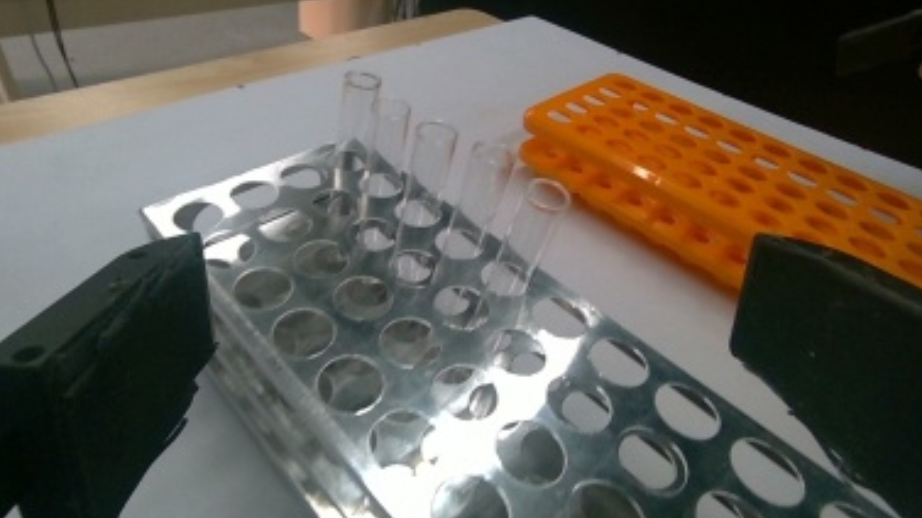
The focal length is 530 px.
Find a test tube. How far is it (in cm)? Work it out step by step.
Pixel: (490, 162)
Edge pixels: (458, 257), (497, 144)
Apparent span = √((497 − 458)² + (257 − 144)²) = 120 px
Real span ≈ 4.4 cm
Depth = focal length × real span ÷ apparent span = 530 × 4.4 ÷ 120 = 19.4 cm
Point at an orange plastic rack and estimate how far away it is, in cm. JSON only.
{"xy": [688, 174], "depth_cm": 31.0}
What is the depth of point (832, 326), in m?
0.074
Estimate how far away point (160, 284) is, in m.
0.072
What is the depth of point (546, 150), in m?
0.366
